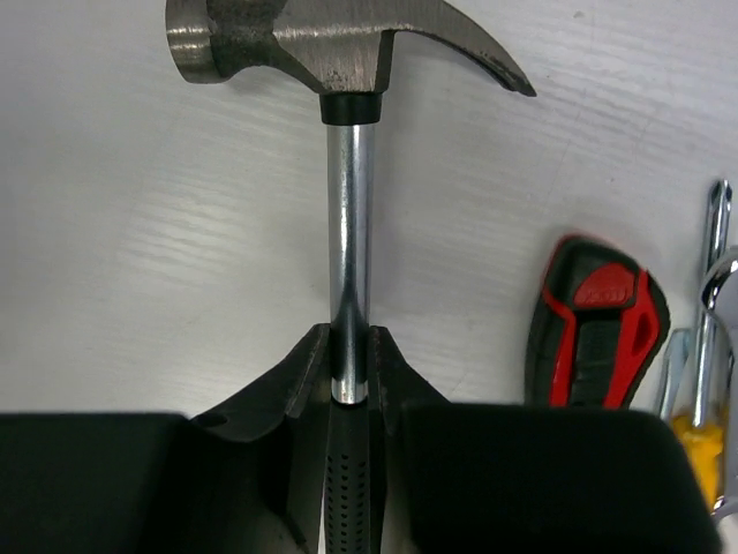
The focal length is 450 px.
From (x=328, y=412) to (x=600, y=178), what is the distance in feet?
0.34

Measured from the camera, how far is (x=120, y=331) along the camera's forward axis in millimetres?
166

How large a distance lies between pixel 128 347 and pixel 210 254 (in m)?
0.06

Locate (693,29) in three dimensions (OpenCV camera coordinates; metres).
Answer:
(0.082, -0.063, 0.111)

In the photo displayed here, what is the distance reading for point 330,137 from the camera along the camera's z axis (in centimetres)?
11.4

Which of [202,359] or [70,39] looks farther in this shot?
[202,359]

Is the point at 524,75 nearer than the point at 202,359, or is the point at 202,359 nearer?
the point at 524,75

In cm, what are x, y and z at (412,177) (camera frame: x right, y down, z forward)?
(1.4, -3.1, 13.3)

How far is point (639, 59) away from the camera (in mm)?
115

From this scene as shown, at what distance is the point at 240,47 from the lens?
100mm

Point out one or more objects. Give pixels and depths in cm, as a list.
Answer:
- yellow screwdriver [699, 443]: 16.5 cm
- red-and-black handle [594, 323]: 13.5 cm
- black-handled hammer [349, 230]: 12.2 cm

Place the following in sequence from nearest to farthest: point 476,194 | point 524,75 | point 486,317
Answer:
1. point 524,75
2. point 476,194
3. point 486,317

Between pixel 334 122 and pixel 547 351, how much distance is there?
9.6 cm

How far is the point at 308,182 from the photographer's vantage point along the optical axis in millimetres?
135

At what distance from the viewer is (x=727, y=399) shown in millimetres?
161

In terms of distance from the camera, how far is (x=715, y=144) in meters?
0.12

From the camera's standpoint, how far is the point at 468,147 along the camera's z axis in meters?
0.13

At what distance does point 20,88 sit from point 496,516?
15.9 cm
